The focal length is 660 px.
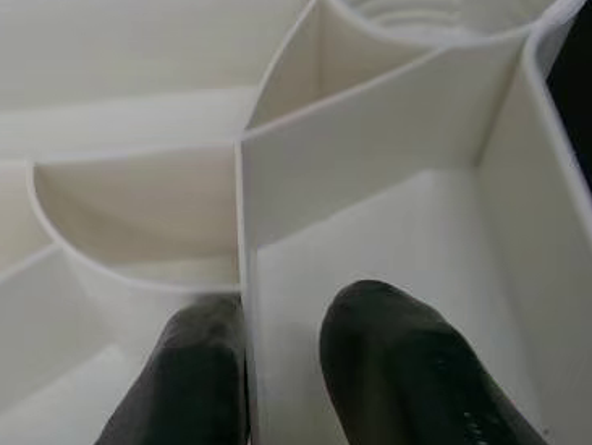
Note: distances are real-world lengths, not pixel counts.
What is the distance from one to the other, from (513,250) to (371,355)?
60 mm

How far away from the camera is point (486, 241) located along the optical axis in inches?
5.20

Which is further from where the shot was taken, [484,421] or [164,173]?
[164,173]

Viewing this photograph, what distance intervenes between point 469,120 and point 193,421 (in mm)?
93

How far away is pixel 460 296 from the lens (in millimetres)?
123

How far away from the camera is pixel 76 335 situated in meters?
0.118

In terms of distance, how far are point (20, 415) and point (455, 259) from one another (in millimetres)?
88

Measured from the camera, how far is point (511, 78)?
133 millimetres

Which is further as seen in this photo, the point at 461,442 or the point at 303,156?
the point at 303,156

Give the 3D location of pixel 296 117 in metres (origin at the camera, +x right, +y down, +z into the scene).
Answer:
(0.000, -0.018, 0.118)

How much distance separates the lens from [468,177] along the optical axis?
0.141 m

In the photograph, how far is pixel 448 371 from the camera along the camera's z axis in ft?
0.223

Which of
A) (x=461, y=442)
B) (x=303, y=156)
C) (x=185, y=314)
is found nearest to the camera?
(x=461, y=442)

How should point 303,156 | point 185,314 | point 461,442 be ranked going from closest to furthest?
point 461,442 → point 185,314 → point 303,156

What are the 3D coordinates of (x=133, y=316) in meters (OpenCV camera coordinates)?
(-0.029, 0.017, 0.113)

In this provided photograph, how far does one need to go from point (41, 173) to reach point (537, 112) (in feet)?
0.305

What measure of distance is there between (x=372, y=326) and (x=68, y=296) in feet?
0.195

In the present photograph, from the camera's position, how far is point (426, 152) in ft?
0.452

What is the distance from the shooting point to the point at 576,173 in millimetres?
119

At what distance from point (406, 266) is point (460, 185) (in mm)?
24

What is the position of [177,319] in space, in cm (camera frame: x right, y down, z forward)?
(-1.6, 1.3, 8.8)

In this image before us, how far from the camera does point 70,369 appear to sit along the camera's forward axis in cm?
12.1
